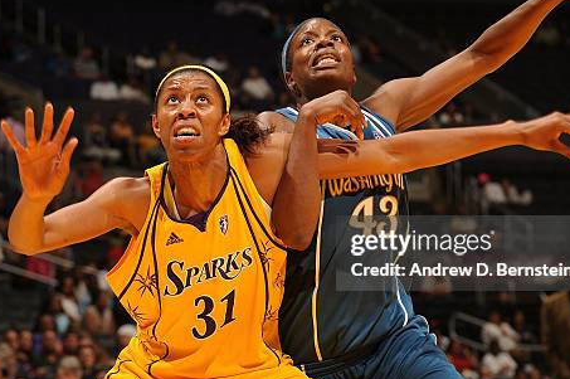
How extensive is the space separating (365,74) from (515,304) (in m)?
6.26

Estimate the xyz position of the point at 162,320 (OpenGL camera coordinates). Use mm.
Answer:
(-435, -466, -4546)

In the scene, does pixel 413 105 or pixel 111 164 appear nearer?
pixel 413 105

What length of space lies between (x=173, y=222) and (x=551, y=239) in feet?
12.6

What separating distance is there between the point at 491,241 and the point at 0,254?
29.1 ft

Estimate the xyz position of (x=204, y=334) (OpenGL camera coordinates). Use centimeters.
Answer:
(-28, -51, -449)

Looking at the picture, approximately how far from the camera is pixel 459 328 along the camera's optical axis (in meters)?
15.7

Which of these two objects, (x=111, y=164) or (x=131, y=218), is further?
(x=111, y=164)

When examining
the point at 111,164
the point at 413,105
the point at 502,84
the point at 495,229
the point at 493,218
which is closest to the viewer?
the point at 413,105

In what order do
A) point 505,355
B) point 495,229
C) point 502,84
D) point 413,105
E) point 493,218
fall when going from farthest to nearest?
point 502,84
point 505,355
point 493,218
point 495,229
point 413,105

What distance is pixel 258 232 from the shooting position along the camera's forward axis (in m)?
4.58

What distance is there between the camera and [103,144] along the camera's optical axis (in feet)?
61.4

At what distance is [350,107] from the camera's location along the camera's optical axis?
4.55 meters

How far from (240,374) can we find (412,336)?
30.2 inches

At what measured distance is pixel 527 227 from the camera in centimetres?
801

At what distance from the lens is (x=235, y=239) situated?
4.55 metres

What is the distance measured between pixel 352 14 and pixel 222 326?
20417 mm

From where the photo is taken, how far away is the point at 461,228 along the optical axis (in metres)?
7.49

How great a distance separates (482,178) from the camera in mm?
17243

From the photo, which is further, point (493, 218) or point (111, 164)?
point (111, 164)

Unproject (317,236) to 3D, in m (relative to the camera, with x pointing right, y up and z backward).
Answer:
(0.13, -0.18, -4.94)

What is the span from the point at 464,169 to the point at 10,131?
13043mm

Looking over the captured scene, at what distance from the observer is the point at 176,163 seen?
4.65 metres
